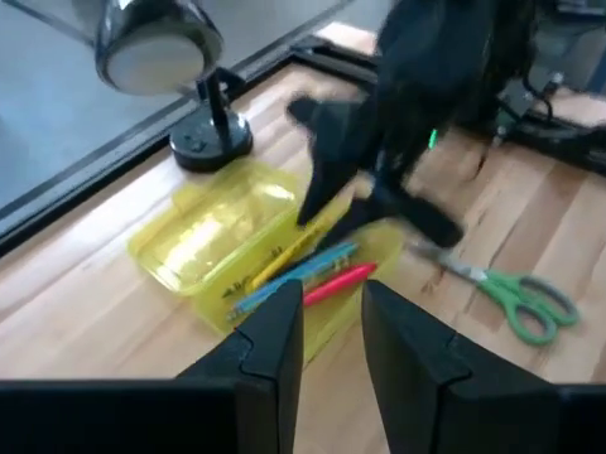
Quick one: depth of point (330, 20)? 2.89 m
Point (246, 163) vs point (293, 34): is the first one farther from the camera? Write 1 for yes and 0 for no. 0
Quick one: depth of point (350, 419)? 0.38 m
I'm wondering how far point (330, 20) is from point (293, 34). 0.31 m
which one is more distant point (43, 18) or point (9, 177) point (43, 18)
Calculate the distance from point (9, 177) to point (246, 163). 1.95 m
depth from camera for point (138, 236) 0.53 m
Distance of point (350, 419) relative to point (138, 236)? 0.35 m
